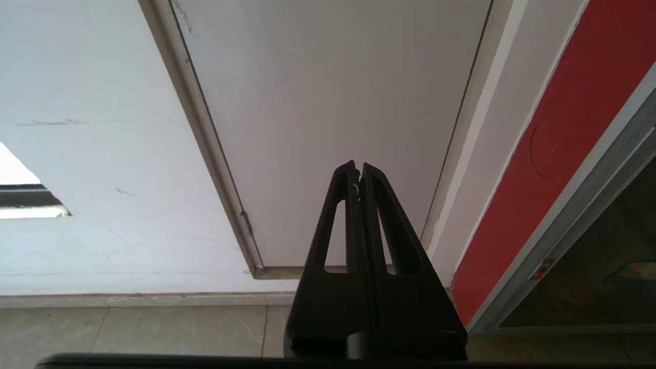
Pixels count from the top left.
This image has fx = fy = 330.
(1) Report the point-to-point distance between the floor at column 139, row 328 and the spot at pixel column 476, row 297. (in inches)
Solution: 45.3 inches.
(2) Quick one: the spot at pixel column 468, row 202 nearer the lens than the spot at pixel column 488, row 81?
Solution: No.
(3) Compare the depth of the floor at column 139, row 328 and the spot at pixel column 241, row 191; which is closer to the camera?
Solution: The spot at pixel column 241, row 191.
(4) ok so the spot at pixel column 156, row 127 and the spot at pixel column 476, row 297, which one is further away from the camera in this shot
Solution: The spot at pixel column 476, row 297.
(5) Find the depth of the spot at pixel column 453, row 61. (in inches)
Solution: 23.5 inches.
